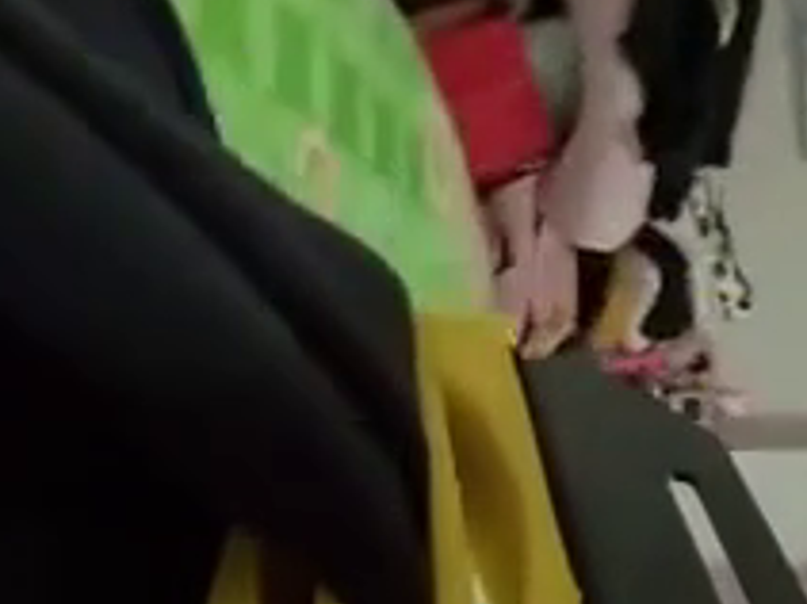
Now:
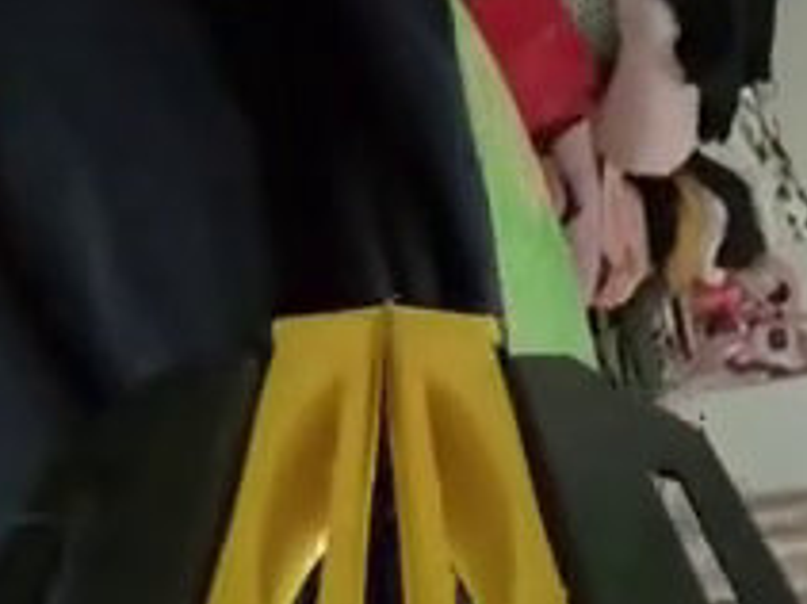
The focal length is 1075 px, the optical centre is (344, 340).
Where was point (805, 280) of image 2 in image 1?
[726, 356]
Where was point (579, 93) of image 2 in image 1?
[530, 149]
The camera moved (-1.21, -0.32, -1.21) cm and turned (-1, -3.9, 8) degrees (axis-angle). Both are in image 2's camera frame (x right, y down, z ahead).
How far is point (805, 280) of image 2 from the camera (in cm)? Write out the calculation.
Match in image 1: (726, 356)
Lens distortion: too large to triangulate
Estimated depth ~ 237.5 cm
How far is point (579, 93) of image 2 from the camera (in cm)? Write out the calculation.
Match in image 1: (530, 149)
Lens distortion: small
With the camera's turn undone = (530, 149) rotated by (1, 3.9, -8) degrees = (577, 97)
Disparity in y = 97 - 93 = 4 px, too small to triangulate
Estimated depth ~ 150.9 cm
